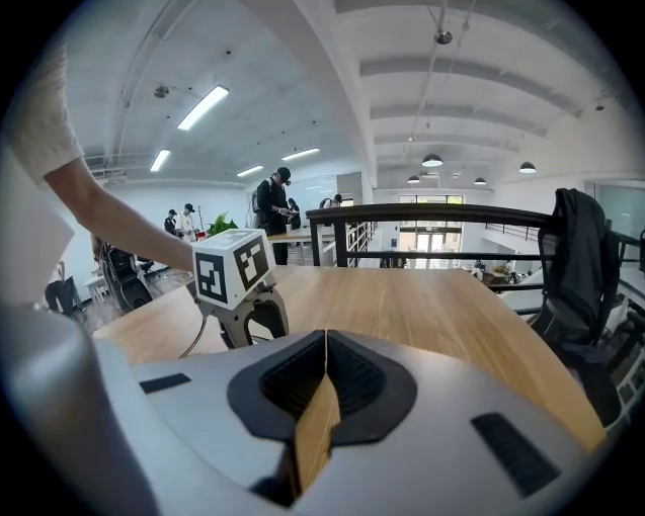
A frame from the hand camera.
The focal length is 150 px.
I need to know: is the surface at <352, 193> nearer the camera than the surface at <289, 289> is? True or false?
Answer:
false
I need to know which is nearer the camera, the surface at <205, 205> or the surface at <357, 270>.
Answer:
the surface at <357, 270>
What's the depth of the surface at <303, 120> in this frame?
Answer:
11.4 feet
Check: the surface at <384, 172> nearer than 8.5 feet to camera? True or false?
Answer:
false
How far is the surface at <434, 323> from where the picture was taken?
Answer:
1.0 feet
